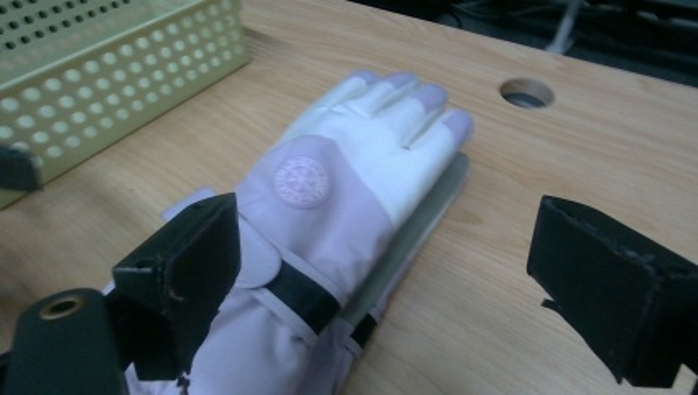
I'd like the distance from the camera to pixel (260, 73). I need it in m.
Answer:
0.388 meters
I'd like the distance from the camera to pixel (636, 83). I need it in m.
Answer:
0.342 meters
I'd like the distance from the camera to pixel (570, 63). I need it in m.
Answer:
0.370 meters
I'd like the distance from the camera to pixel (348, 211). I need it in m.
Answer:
0.180 meters
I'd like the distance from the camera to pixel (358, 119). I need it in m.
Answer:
0.210 meters
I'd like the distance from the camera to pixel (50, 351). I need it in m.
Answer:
0.048 meters
